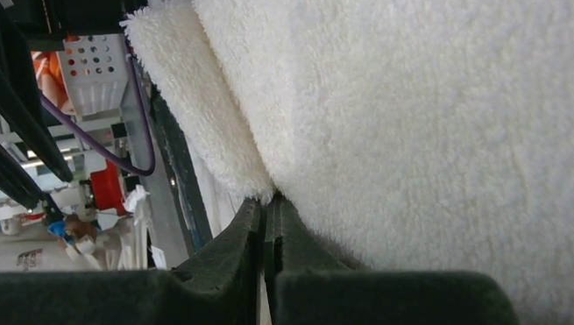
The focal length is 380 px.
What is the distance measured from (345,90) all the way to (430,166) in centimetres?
2.6

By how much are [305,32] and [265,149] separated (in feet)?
0.16

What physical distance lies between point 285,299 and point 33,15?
37.3cm

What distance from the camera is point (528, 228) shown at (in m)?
0.05

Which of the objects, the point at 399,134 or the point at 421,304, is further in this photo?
the point at 399,134

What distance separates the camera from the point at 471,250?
0.06 m

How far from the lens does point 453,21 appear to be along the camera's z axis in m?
0.06

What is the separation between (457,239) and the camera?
2.55 inches

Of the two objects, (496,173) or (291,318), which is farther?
(496,173)

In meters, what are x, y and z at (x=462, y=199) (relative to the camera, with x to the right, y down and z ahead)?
(0.029, 0.006, 0.062)

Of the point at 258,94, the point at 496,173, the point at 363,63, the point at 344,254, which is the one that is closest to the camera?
the point at 496,173

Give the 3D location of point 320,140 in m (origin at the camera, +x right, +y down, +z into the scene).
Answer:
(0.008, -0.006, 0.095)

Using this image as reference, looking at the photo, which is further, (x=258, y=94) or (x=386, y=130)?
(x=258, y=94)

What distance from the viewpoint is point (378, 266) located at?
8.6 cm

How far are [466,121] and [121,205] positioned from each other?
108.0 centimetres

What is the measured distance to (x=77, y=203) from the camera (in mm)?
1015

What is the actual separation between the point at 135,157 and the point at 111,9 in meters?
0.45

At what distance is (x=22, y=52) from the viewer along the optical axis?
0.16m

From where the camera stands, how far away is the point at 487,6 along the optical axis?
0.05 metres

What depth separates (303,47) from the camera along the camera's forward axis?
91mm

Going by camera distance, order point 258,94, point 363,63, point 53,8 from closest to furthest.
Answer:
point 363,63
point 258,94
point 53,8

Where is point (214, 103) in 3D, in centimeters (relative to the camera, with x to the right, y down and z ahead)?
(-2.5, -2.1, 13.2)
